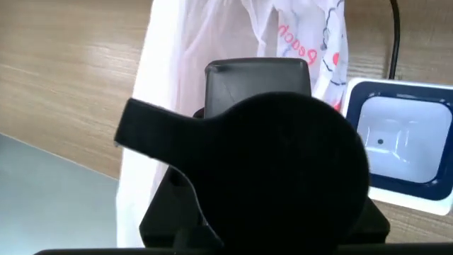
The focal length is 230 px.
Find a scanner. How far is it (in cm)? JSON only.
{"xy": [398, 142], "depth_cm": 19.7}
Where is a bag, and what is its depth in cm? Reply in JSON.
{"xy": [205, 49], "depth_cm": 30.3}
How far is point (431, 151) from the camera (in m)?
0.188
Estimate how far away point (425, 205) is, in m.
0.189
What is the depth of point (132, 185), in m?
0.198
